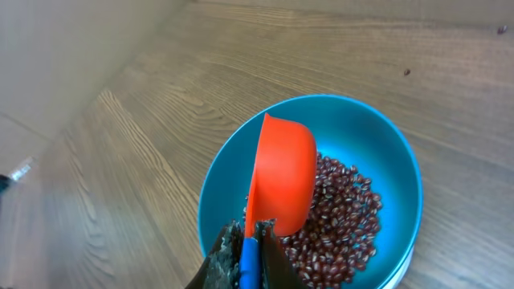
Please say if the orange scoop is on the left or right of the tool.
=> right
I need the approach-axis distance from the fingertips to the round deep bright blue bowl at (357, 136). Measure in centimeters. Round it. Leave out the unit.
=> 13
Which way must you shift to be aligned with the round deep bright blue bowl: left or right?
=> right
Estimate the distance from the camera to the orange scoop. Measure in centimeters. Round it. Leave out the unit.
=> 11
